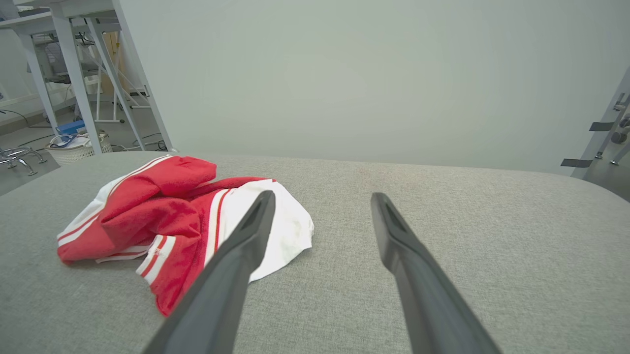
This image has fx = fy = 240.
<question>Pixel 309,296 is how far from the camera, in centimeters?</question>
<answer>20.9 cm</answer>
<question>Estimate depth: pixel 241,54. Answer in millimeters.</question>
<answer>607 mm</answer>
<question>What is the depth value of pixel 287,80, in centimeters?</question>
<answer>61.3 cm</answer>
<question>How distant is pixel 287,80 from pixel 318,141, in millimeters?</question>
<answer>180 mm</answer>
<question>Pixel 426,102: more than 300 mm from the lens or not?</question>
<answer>Yes</answer>
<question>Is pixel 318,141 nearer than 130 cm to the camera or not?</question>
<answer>Yes</answer>
